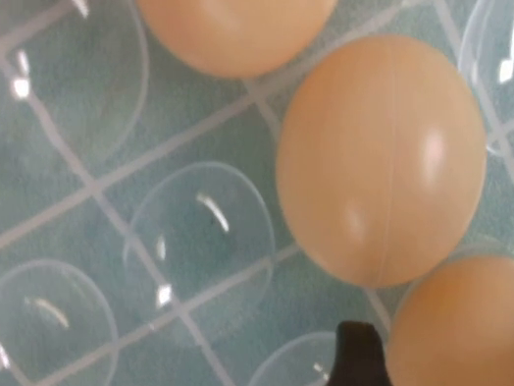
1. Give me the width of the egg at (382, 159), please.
1.6 inches
